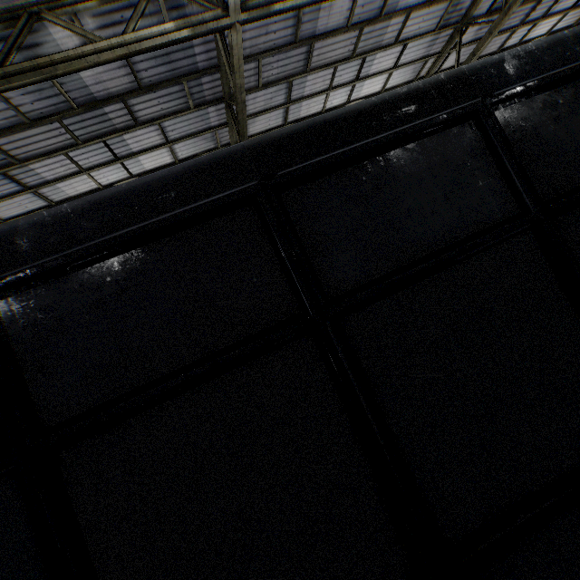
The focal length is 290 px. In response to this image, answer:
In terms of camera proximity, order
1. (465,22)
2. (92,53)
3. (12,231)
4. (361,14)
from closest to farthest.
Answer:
(12,231) < (92,53) < (361,14) < (465,22)

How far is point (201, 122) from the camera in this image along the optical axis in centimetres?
817

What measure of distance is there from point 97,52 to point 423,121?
16.6 ft

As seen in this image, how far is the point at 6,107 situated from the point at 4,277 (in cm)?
633

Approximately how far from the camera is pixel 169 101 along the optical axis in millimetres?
7074

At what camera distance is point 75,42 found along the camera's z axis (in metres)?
5.13

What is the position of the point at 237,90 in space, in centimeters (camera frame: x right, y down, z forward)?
(-110, -423, 614)

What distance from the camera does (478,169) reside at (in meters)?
2.39

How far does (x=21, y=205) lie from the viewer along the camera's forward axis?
8.19m

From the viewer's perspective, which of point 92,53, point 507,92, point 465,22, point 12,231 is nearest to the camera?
point 12,231

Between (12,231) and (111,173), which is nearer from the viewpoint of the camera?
(12,231)

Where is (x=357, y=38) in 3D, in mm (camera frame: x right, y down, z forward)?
(1792, -6677, 7699)

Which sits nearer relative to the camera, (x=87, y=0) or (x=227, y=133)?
(x=87, y=0)

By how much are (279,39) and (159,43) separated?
11.3ft

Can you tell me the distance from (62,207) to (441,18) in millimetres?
11296

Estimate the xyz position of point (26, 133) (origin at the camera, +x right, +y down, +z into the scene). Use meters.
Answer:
(-5.73, -3.40, 6.31)

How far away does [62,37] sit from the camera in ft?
16.4

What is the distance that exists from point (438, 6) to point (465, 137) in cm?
884

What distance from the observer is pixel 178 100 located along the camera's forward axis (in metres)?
7.15

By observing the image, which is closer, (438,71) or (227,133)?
(227,133)

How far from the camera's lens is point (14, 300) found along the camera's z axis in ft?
6.17

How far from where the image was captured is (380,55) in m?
8.71

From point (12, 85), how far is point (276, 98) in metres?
6.22
